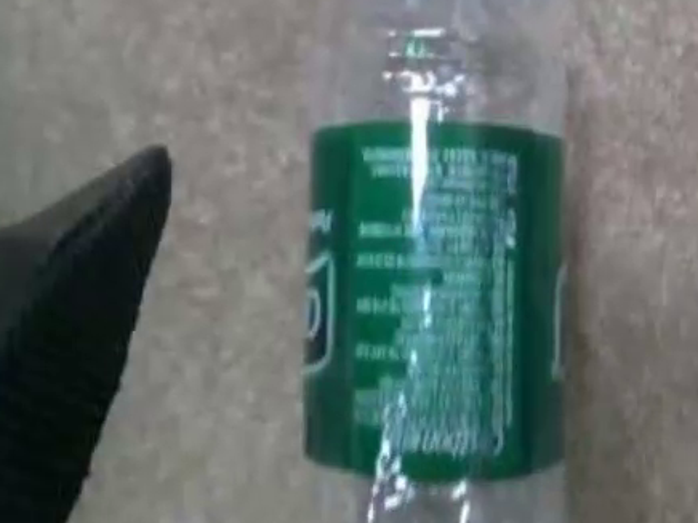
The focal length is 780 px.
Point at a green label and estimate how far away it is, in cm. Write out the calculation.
Position in the image: (433, 378)
Endpoints: (308, 300), (561, 302)
Span in the image = sqrt((561 - 308)^2 + (302 - 300)^2) = 253 px
Real span: about 5.6 cm
Depth = focal length * real span / span in the image = 780 * 5.6 / 253 = 17.3 cm
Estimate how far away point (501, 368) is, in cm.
16.2
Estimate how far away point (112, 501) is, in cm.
21.4
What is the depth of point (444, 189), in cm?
16.1
